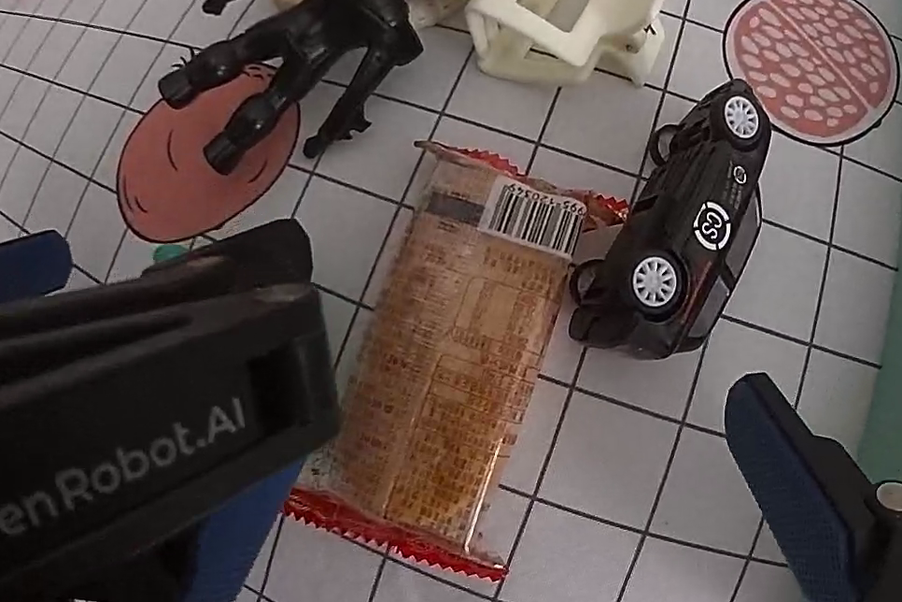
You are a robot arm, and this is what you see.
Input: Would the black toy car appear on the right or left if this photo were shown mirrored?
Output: left
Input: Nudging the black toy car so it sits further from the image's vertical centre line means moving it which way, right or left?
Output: right
